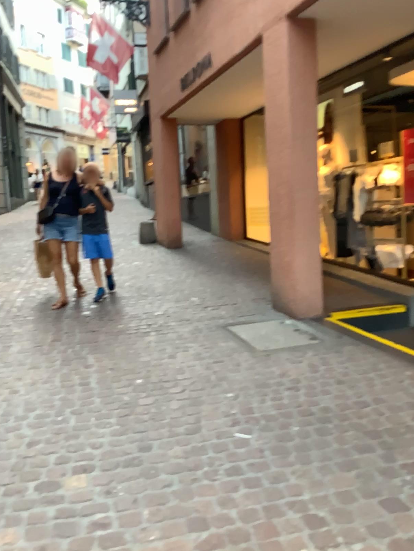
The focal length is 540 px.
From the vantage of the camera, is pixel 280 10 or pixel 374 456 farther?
pixel 280 10

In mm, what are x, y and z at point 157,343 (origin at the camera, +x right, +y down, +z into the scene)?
(-395, 537, 4298)

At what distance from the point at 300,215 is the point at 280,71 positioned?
1272 millimetres

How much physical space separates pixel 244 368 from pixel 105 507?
1.64 m

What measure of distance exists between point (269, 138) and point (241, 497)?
130 inches

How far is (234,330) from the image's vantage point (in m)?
4.59

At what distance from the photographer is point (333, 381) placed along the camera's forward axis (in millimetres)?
3405

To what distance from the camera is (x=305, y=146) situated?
15.4 ft

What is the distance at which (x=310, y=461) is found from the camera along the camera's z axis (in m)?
2.51

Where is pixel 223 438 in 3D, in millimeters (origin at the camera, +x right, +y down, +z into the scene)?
(85, 822, 2765)

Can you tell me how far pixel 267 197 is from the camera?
4.92m

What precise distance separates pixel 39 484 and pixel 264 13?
14.0 ft

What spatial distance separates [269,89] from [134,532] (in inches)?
152

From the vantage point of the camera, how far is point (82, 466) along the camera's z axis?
2.54 m

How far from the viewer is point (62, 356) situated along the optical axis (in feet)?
13.3

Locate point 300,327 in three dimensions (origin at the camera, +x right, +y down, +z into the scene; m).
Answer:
(0.80, 0.45, 4.65)

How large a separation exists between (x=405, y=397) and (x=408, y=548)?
130cm

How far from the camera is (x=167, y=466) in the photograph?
2.52 metres

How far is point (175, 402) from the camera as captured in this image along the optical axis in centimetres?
320

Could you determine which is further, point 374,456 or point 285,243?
point 285,243
